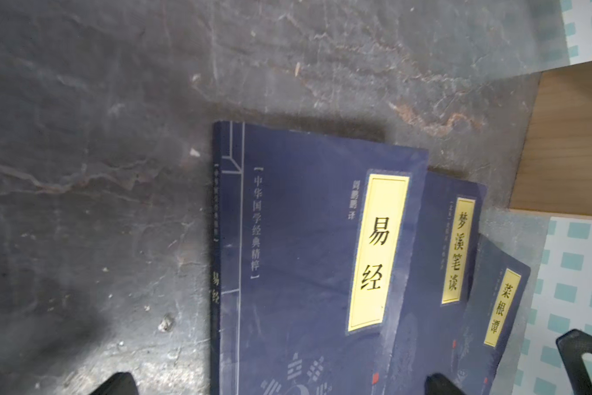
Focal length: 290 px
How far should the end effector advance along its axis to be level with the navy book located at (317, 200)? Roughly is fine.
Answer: 3 in or so.
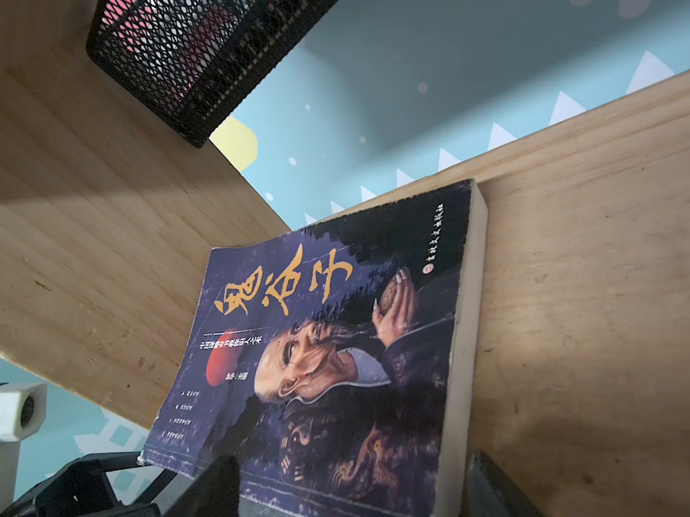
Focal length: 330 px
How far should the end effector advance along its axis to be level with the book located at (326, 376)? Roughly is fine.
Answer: 2 in or so.
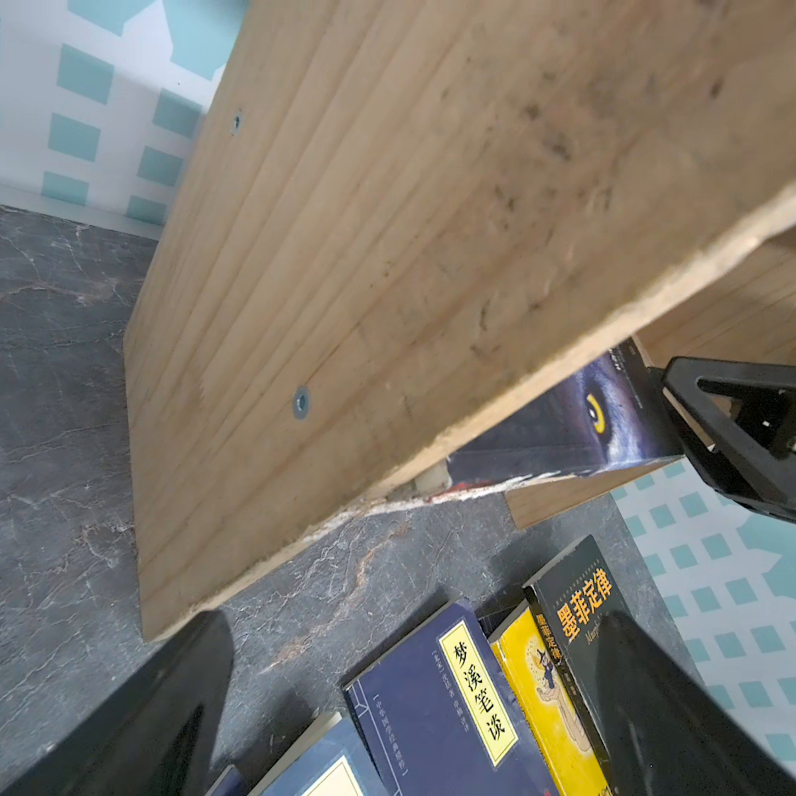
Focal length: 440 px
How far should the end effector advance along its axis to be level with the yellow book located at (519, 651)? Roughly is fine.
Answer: 8 in or so.
